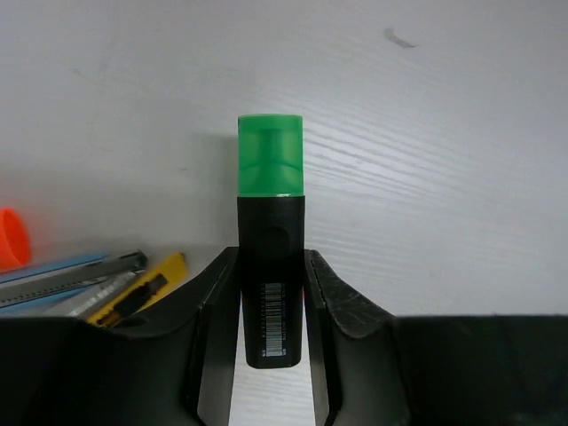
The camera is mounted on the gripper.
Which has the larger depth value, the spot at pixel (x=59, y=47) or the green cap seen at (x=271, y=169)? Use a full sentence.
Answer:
Looking at the spot at pixel (x=59, y=47) and the green cap seen at (x=271, y=169), the one further back is the spot at pixel (x=59, y=47).
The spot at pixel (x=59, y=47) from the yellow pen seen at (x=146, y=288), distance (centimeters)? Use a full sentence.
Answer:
A straight line from the spot at pixel (x=59, y=47) to the yellow pen seen at (x=146, y=288) would be 11.7 cm long.
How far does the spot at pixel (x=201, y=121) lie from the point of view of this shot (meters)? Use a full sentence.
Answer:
Seen from the camera, the spot at pixel (x=201, y=121) lies at a depth of 0.169 m.
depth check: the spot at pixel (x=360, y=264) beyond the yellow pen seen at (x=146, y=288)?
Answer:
yes
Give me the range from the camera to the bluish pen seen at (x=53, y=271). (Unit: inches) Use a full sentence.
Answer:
The range from the camera to the bluish pen seen at (x=53, y=271) is 6.2 in.
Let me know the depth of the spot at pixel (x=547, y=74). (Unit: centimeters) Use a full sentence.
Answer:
The spot at pixel (x=547, y=74) lies at roughly 20.1 cm from the camera.
